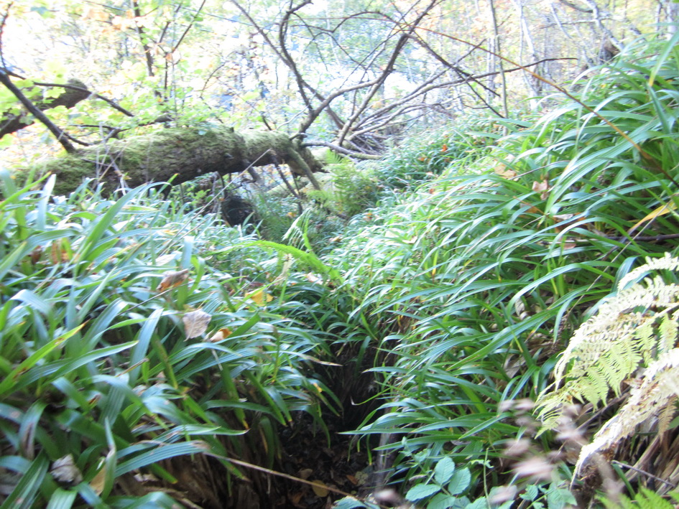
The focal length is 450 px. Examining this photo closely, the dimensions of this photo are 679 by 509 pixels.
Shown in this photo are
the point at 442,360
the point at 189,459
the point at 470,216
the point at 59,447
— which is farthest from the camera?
the point at 470,216

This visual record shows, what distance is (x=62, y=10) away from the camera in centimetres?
532

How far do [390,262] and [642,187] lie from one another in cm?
110

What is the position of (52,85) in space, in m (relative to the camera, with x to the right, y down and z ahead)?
(-2.39, -1.41, 3.73)

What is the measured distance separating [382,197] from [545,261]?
3.06 metres

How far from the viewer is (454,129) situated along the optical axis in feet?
15.5

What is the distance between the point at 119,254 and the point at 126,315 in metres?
0.27

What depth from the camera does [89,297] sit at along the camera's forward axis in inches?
51.3

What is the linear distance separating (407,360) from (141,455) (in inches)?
41.7

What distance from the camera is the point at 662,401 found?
701 mm

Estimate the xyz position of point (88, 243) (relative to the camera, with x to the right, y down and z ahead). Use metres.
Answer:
(-0.84, -0.04, 1.50)

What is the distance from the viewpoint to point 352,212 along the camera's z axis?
15.6 feet

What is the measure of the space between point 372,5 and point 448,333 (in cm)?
794

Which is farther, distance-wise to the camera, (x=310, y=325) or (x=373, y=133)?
(x=373, y=133)

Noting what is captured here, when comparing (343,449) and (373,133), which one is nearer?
(343,449)

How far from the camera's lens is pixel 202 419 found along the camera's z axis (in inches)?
52.9

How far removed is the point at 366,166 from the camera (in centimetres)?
515

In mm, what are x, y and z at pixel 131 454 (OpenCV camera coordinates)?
(-510, 490, 1098)

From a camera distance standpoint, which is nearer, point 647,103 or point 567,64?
point 647,103

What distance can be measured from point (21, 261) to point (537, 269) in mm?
1724

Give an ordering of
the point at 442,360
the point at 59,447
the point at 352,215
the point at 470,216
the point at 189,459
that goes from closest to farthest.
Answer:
the point at 59,447 → the point at 189,459 → the point at 442,360 → the point at 470,216 → the point at 352,215

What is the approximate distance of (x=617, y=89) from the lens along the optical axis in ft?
6.27

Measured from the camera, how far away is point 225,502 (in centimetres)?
139
